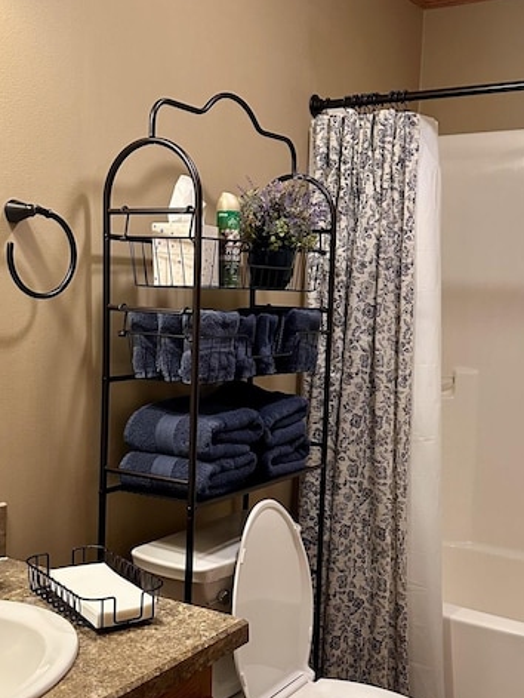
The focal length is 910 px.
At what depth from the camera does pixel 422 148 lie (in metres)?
2.66

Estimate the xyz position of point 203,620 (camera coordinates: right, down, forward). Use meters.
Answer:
(-0.10, 0.47, 1.56)

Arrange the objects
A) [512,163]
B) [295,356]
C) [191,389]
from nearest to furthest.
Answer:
[191,389]
[295,356]
[512,163]

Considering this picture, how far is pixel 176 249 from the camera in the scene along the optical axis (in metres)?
2.05

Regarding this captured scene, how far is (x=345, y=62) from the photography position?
3.10 meters

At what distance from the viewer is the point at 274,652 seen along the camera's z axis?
219cm

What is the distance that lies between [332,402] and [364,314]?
285mm

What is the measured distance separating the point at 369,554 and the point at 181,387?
2.78 feet

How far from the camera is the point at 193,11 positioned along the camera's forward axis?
7.78ft

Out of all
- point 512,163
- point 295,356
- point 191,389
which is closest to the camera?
point 191,389

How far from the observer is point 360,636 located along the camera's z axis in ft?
9.00

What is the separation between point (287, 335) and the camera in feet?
7.66

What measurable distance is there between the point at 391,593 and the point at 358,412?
553 mm

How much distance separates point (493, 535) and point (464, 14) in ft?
6.66

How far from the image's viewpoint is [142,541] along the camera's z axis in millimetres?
2278

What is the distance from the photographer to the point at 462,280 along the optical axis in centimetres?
354

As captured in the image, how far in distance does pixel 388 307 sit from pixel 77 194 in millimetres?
1037

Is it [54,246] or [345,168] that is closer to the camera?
[54,246]

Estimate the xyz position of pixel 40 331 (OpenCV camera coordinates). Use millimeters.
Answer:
(-473, -38, 1960)

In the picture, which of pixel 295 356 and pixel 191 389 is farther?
pixel 295 356

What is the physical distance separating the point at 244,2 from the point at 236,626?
1765 mm

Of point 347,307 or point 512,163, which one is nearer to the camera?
point 347,307

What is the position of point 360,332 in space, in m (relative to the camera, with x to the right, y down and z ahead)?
(0.29, -0.05, 2.72)
